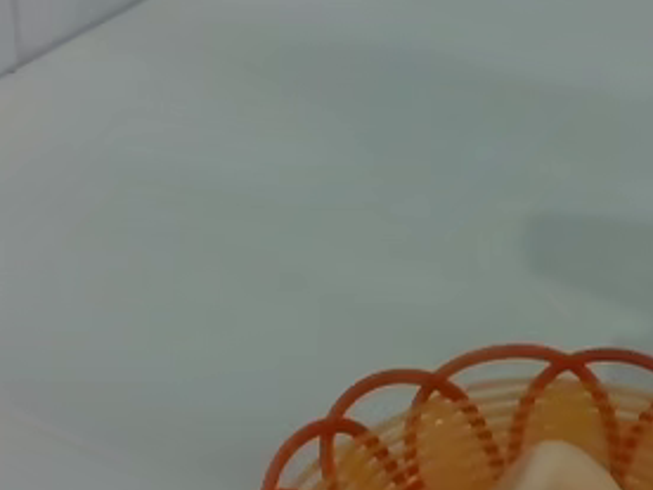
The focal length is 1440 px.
**How far from the camera would you say the spot at [363, 188] is? A rough figure will do. Use a full sentence.**
The z-distance from the camera to the spot at [363, 188] is 22 in.

**How far from the camera would you say the spot at [337, 441] is? A rough figure will do. Use a full sentence.**
The z-distance from the camera to the spot at [337, 441] is 14 in.

**How far from the camera would you say the spot at [569, 157] is? A rough figure will do. Use a full sentence.**
The z-distance from the camera to the spot at [569, 157] is 23 in.

**How far from the camera would you say the spot at [363, 316] is? A rough figure will do. Use a full sentence.**
The z-distance from the camera to the spot at [363, 316] is 19 in.

**How far from the camera would you say the spot at [95, 410] is? A rough figure will do. Use a full sentence.**
The z-distance from the camera to the spot at [95, 410] is 17 in.

